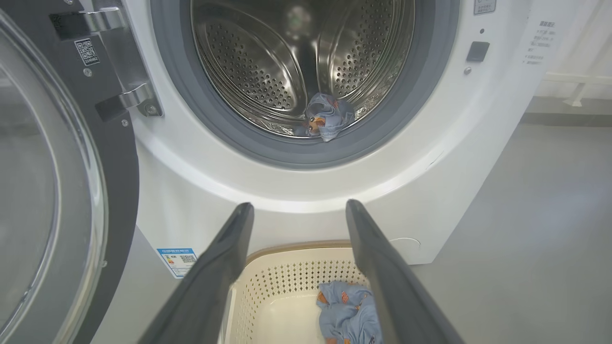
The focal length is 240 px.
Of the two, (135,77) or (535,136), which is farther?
(535,136)

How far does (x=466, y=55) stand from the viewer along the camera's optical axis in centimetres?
27.0

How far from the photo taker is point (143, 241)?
59.7cm

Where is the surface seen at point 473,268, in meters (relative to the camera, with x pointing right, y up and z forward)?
(0.398, -0.240, 0.545)

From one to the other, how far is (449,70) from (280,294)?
0.490 m

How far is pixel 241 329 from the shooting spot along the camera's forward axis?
1.224ft

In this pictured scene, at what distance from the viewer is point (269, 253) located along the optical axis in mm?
435

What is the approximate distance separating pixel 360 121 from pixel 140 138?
293mm

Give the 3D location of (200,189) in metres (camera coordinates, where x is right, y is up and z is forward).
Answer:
(-0.153, -0.034, 0.345)

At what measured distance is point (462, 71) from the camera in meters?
0.282

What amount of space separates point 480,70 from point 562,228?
0.692 meters

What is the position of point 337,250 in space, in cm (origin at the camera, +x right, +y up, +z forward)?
(6.2, -16.1, 45.1)

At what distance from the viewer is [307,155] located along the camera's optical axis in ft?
1.144

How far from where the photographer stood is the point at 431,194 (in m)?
0.391

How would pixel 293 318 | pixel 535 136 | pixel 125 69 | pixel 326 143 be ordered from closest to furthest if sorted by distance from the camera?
pixel 125 69 < pixel 326 143 < pixel 293 318 < pixel 535 136

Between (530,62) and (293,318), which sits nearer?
(530,62)

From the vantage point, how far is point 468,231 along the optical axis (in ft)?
2.061

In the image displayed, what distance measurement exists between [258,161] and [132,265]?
1.517 ft

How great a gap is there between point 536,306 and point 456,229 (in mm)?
221

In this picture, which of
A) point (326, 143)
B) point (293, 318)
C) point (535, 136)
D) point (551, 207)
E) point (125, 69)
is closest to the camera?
point (125, 69)

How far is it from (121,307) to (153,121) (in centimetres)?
43.8

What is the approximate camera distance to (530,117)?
1.139 metres

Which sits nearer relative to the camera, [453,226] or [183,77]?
[183,77]
